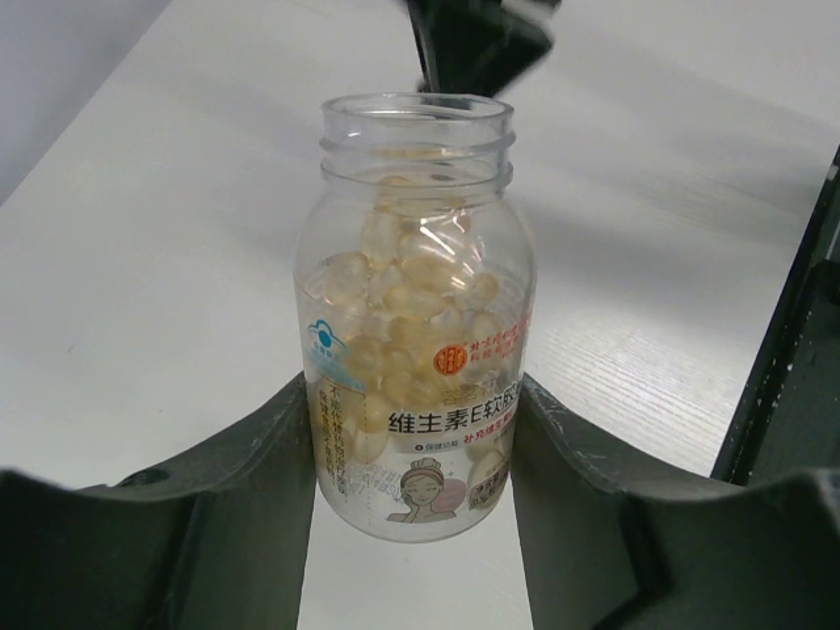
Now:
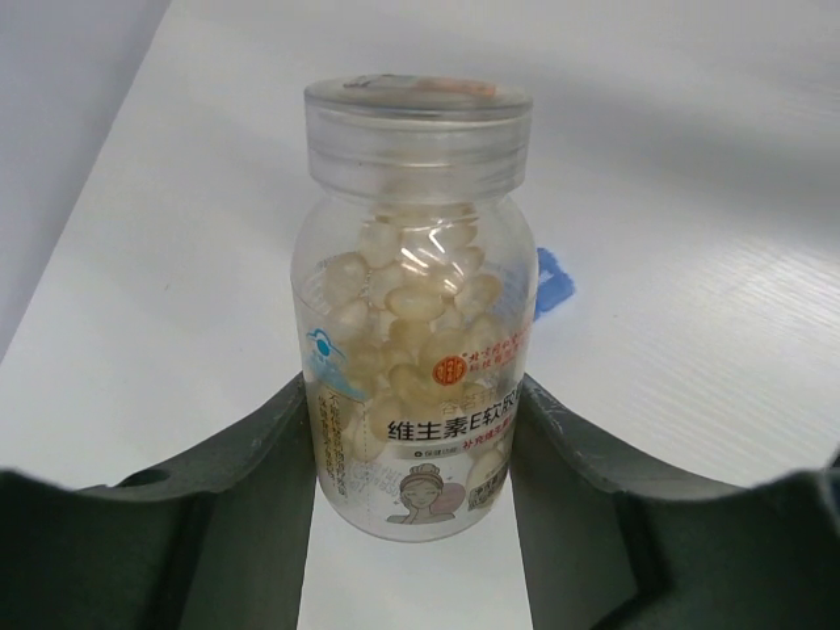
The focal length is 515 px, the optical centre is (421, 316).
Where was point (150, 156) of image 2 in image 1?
[62, 216]
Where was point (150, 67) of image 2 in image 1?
[72, 133]
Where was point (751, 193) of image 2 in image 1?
[628, 269]
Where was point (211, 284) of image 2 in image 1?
[127, 344]
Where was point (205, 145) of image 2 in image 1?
[131, 208]
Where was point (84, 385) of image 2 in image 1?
out of view
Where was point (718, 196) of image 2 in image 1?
[606, 270]
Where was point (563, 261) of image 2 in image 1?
hidden
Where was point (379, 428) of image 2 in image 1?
moved
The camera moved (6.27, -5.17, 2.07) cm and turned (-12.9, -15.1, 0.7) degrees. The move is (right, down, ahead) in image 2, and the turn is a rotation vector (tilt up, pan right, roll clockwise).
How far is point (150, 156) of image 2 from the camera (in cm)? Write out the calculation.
In image 1: (62, 216)
Lens distortion: small
Without the rotation = (62, 216) rotated by (12.9, 15.1, -0.7) degrees = (219, 114)
Disparity in x = 219 − 150 = 69 px
Pixels from centre = 219 − 421 = -202 px
Depth = (focal length × move right − pixels from centre × move ahead) / disparity = (515 × 6.27 − (-202) × 2.07) / 69 = (3229.05 − (-418.14)) / 69 = 3647.19 / 69 = 52.9 cm
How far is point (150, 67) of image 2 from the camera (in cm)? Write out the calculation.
In image 1: (72, 133)
Lens distortion: small
Without the rotation = (72, 133) rotated by (12.9, 15.1, -0.7) degrees = (217, 28)
Disparity in x = 217 − 150 = 67 px
Pixels from centre = 217 − 421 = -204 px
Depth = (focal length × move right − pixels from centre × move ahead) / disparity = (515 × 6.27 − (-204) × 2.07) / 67 = (3229.05 − (-422.28)) / 67 = 3651.33 / 67 = 54.5 cm
